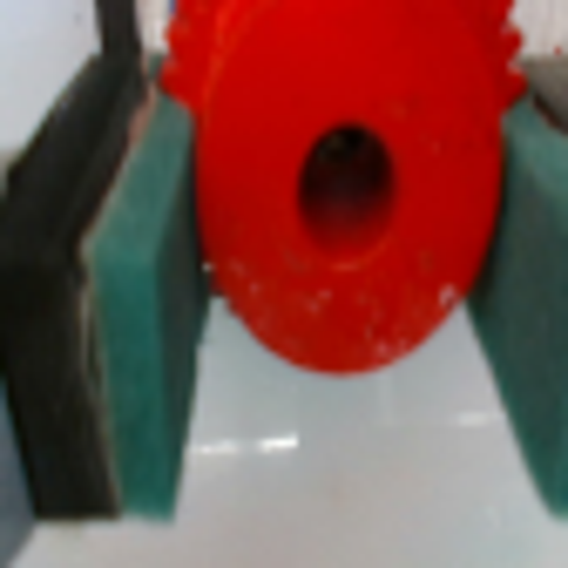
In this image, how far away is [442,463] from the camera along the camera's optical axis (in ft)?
0.920

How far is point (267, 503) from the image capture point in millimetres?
287

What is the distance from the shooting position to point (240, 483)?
0.927ft

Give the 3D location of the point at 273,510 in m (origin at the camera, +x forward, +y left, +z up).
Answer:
(0.288, 0.008, -0.135)

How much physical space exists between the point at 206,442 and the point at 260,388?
0.046 metres

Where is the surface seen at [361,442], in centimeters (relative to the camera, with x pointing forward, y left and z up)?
(27.7, -4.2, -8.9)

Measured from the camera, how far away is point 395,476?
0.927 ft

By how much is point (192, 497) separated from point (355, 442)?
101 mm

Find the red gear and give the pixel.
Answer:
[327, 206]

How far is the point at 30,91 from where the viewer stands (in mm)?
262

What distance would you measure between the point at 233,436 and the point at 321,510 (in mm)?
73

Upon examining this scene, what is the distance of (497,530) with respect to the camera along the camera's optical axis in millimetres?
301

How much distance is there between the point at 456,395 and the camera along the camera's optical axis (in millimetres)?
270

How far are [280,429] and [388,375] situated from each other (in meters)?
0.066

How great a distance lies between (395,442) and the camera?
0.908 feet
